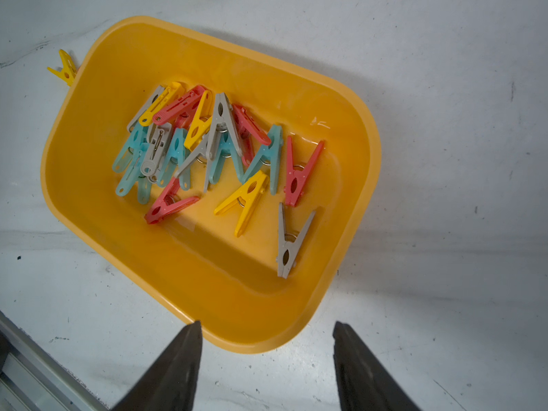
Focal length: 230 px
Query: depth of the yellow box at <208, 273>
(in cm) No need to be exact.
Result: I'd estimate 20cm.
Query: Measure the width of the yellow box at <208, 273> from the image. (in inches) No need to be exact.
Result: Close to 7in.
